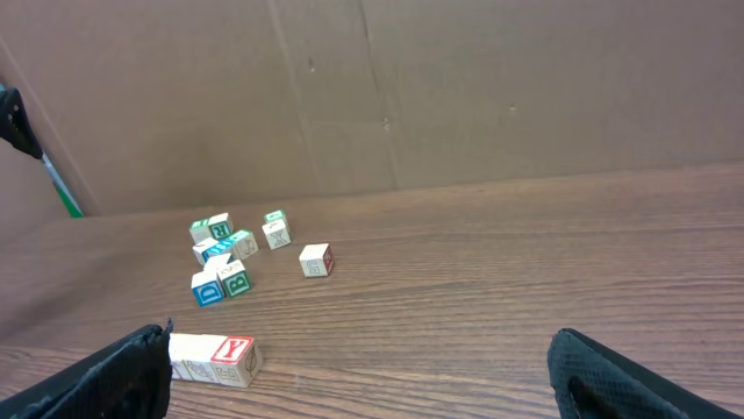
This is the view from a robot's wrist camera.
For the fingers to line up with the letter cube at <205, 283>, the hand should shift 199 millimetres left.
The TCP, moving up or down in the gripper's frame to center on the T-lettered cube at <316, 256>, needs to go 171 millimetres down.
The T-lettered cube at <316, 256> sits 454 millimetres from the camera.
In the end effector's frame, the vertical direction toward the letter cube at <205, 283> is down.
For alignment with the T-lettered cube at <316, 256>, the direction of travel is left.
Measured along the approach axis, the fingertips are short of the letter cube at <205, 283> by 300 millimetres.
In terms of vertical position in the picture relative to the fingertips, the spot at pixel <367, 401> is further down.
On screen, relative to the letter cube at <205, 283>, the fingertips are lower.
